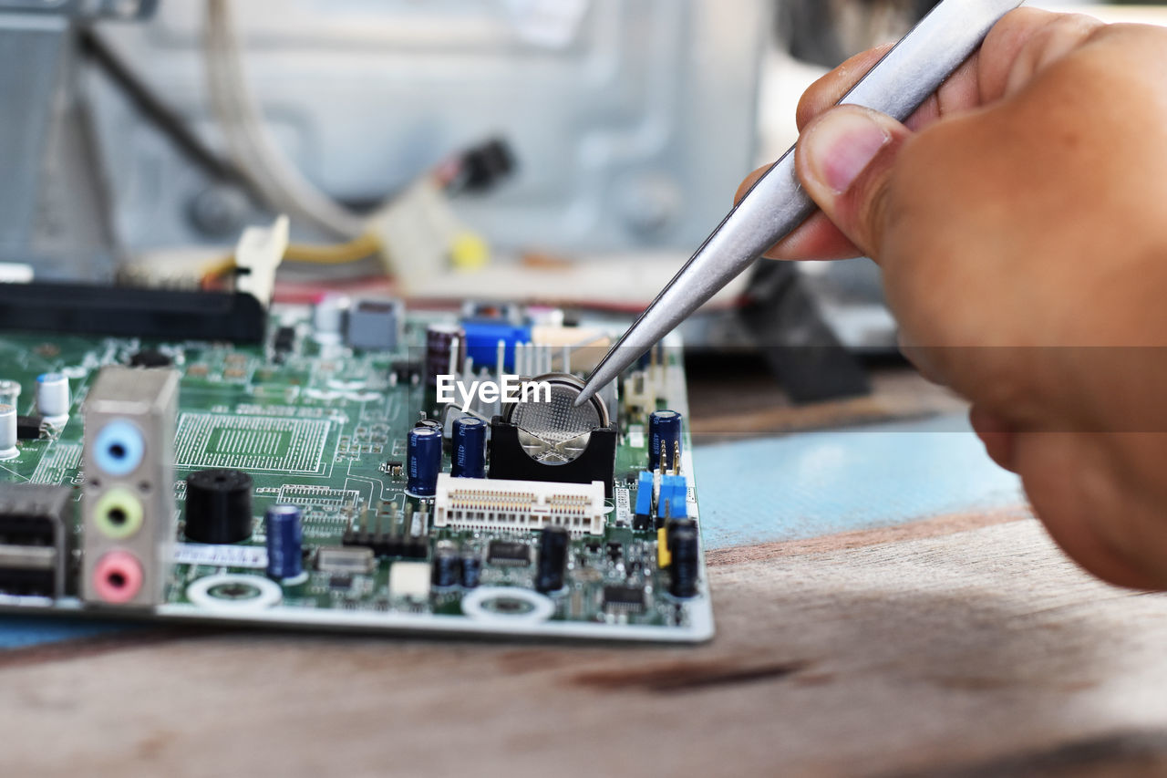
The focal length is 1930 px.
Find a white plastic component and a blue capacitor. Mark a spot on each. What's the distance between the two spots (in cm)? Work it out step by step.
White plastic component: at (518, 504), depth ≈ 33.6 cm
Blue capacitor: at (284, 542), depth ≈ 31.4 cm
Offset across the image ≈ 3.8 cm
Depth offset = 33.6 - 31.4 = 2.2 cm
Total distance = √(offset across the image² + depth offset²) = √(3.8² + 2.2²) = 4.4 cm
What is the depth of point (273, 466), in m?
0.355
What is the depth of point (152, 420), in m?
0.296
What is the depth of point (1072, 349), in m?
0.273
